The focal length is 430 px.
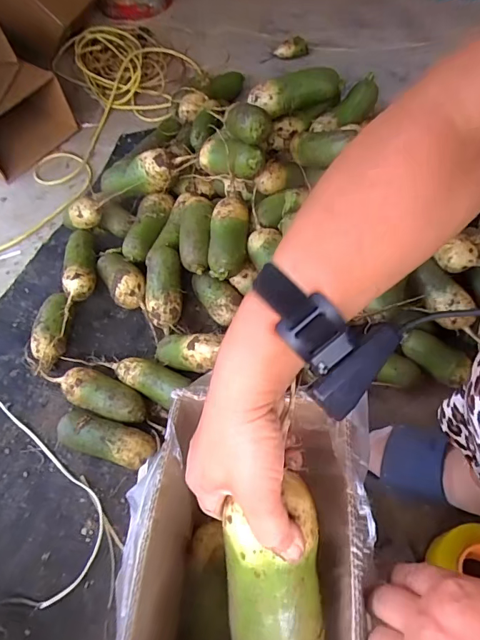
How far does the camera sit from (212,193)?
0.878 metres

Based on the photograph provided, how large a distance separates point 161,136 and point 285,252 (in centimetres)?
78.2

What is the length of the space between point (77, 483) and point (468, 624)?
57.8cm

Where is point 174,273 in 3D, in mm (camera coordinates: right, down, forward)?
(-116, -83, 763)

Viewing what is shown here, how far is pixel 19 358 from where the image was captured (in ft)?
2.507

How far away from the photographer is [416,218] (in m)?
0.237

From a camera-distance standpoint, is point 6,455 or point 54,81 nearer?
point 6,455

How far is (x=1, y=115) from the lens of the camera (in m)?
0.928

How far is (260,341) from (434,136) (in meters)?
0.144

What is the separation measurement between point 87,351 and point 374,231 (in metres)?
0.638

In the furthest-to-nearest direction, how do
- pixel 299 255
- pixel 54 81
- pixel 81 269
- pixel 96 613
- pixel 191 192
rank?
pixel 54 81
pixel 191 192
pixel 81 269
pixel 96 613
pixel 299 255

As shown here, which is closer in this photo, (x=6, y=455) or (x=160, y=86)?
(x=6, y=455)

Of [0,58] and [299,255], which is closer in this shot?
[299,255]

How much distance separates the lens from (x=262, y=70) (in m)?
1.106

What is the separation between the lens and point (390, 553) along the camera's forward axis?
0.590 m

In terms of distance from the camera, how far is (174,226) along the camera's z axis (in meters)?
0.825

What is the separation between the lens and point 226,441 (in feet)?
0.874

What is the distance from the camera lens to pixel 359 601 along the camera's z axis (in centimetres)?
27.7

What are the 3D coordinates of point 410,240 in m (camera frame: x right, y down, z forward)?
(0.097, -0.046, 0.246)

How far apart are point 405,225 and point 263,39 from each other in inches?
41.09

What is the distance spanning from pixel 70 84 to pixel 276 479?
1174mm

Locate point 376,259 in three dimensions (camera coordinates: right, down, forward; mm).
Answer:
(80, -35, 251)

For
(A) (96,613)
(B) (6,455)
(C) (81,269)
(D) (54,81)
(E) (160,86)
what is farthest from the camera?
(E) (160,86)
